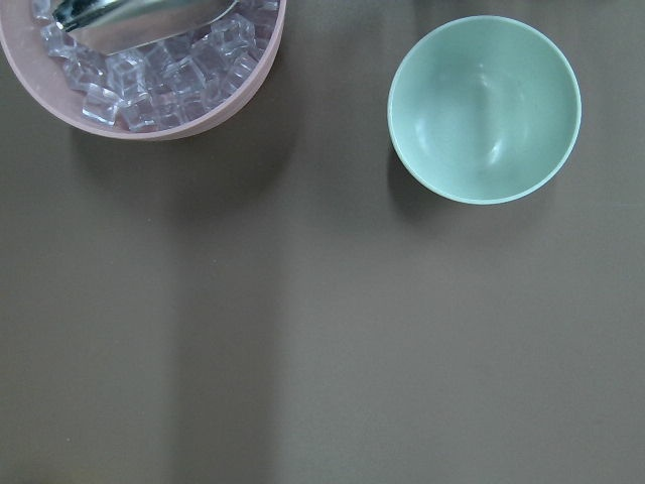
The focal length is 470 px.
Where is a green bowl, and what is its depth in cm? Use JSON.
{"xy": [484, 110], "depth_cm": 38.2}
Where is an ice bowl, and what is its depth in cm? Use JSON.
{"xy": [142, 72], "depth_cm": 34.6}
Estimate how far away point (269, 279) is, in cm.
39.8
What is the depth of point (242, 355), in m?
0.398
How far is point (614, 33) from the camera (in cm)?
38.6
